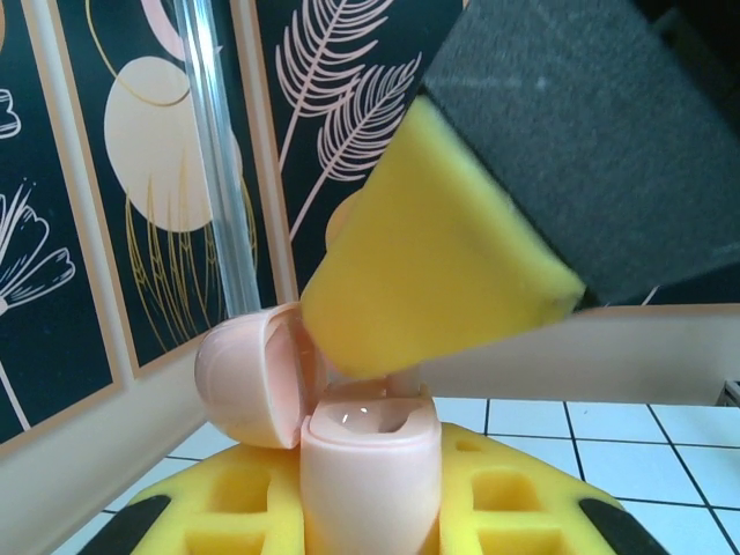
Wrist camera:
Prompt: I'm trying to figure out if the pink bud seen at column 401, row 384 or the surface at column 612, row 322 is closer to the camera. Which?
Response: The pink bud seen at column 401, row 384

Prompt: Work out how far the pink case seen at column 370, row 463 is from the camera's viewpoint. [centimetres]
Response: 5.7 centimeters

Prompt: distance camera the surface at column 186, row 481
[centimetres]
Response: 6.7 centimeters

